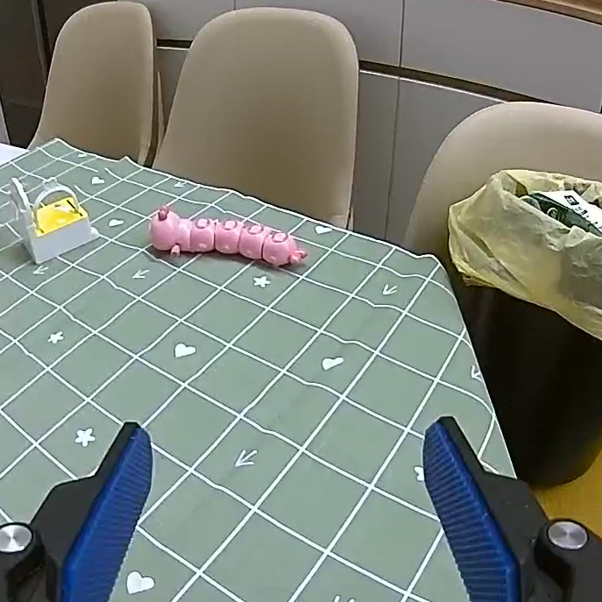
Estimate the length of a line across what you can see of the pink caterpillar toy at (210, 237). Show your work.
Real size ≈ 14.1 cm
Edges: (148, 226), (304, 255)
Size in the image = √((304 - 148)² + (255 - 226)²) = 159 px
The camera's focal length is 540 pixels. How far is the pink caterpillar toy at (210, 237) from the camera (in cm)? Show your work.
Depth = focal length · real size / size in the image = 540 · 14.1 / 159 = 47.9 cm
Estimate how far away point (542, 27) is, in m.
0.807
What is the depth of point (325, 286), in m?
0.446
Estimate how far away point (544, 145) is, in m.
0.509
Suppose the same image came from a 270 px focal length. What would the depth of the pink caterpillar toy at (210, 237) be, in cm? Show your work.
Depth = focal length · real size / size in the image = 270 · 14.1 / 159 = 23.9 cm
